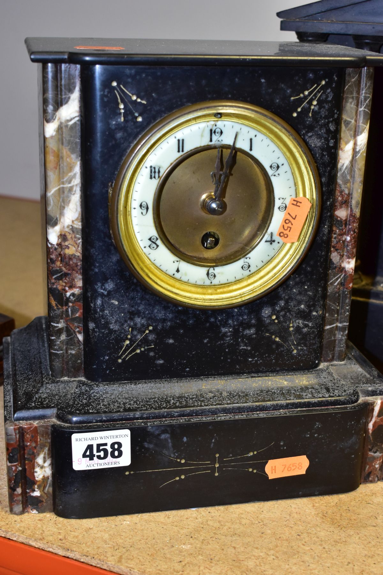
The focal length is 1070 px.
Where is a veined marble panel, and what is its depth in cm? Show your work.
Pixel: (63, 215)
Edge pixels: (61, 66), (65, 376)
Size in the image = √((65 - 61)² + (376 - 66)²) = 310 px
Actual size ≈ 19.6 cm
Depth = focal length · actual size / size in the image = 1070 · 19.6 / 310 = 67.7 cm
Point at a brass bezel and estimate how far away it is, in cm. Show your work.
Pixel: (261, 274)
Edge pixels: (147, 286), (287, 124)
Size in the image = √((287 - 147)² + (286 - 124)²) = 214 px
Actual size ≈ 13.5 cm
Depth = focal length · actual size / size in the image = 1070 · 13.5 / 214 = 67.5 cm
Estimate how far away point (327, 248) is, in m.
0.709
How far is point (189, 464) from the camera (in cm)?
69.9
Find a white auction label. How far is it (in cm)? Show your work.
Pixel: (101, 449)
Edge pixels: (71, 453), (130, 445)
Size in the image = √((130 - 71)² + (453 - 445)²) = 60 px
Actual size ≈ 3.7 cm
Depth = focal length · actual size / size in the image = 1070 · 3.7 / 60 = 66.0 cm
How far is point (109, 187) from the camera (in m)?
0.662
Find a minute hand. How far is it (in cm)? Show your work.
Pixel: (226, 169)
Edge pixels: (217, 199), (237, 132)
Size in the image = √((237 - 217)² + (199 - 132)²) = 70 px
Actual size ≈ 4.4 cm
Depth = focal length · actual size / size in the image = 1070 · 4.4 / 70 = 67.3 cm
